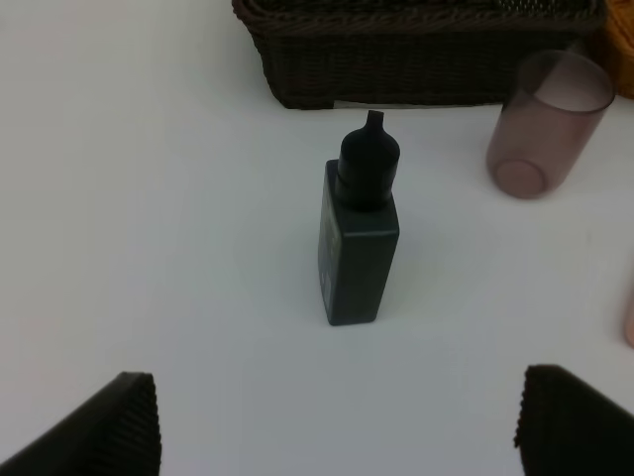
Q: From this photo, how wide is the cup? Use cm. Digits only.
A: 6.5
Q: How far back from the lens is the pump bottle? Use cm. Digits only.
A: 33.0
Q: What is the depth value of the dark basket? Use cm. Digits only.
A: 48.1
